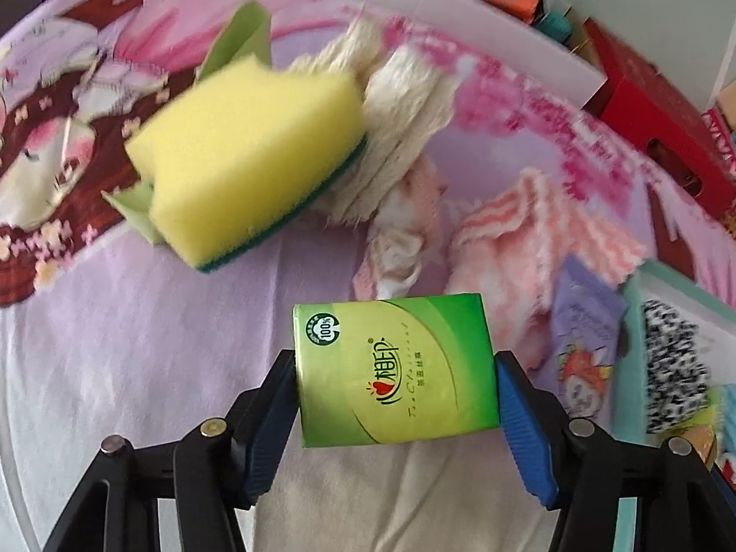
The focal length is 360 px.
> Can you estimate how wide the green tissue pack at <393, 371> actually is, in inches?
~2.5in.
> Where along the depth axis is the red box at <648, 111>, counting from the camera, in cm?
~37.0cm.
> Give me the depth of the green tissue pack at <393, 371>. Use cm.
~10.8cm.
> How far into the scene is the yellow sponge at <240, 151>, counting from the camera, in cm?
~9.2cm.
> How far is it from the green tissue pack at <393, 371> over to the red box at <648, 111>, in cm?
~49.9cm.
